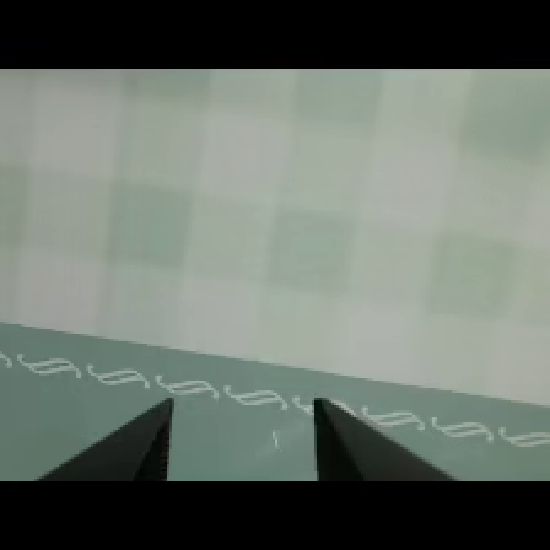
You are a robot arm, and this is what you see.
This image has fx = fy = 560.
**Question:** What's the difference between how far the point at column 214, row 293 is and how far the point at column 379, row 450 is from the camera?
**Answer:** Relative to the point at column 379, row 450, the point at column 214, row 293 is further back by 14.4 centimetres.

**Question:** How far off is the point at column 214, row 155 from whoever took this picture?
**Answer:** The distance between the camera and the point at column 214, row 155 comes out to 28.1 centimetres.

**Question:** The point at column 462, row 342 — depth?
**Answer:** The camera is separated from the point at column 462, row 342 by 29.6 centimetres.

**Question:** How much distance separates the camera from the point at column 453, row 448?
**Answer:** The distance between the camera and the point at column 453, row 448 comes out to 30.5 centimetres.

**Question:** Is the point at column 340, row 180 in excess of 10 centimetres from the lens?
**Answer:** yes

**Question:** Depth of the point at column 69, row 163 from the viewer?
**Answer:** In this image, the depth of the point at column 69, row 163 is roughly 28.1 centimetres.

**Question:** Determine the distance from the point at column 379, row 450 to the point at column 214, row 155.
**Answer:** The distance of the point at column 379, row 450 from the point at column 214, row 155 is about 18.1 centimetres.

